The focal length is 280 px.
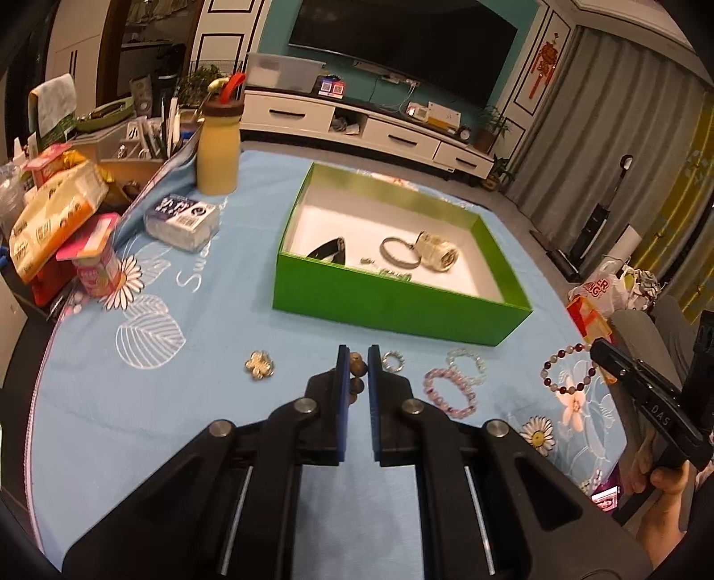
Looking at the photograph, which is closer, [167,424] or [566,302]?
[167,424]

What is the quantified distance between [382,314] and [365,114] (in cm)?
180.5

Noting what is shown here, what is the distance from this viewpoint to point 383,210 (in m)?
0.404

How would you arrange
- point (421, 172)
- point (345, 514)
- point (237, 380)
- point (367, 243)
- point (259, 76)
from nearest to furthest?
point (345, 514), point (237, 380), point (367, 243), point (259, 76), point (421, 172)

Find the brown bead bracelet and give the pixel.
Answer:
(357, 373)

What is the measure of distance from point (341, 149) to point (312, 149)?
21.3 cm

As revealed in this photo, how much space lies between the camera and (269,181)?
1.390 feet

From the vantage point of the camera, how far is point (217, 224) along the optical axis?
0.304m

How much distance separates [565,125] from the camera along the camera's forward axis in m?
1.691

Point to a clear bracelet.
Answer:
(467, 364)

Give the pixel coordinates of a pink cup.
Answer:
(96, 268)

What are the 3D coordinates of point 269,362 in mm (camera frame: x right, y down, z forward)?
(-72, 67, 213)

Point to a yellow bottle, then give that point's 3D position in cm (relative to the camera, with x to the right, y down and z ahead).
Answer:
[217,150], at (-19.4, -18.5, 31.5)

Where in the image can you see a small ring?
[393,360]

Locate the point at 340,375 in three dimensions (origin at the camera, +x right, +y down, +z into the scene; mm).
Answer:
(-6, 34, 96)

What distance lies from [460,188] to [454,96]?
0.834m

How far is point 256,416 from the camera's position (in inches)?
7.19

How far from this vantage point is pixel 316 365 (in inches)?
9.12

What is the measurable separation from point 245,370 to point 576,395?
0.448m

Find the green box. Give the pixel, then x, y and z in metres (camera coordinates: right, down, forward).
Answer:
(393, 308), at (0.034, 0.024, 0.255)

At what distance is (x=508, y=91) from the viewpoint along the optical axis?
69.57 inches

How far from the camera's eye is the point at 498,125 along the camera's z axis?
1961mm

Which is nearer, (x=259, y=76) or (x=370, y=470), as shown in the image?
(x=370, y=470)
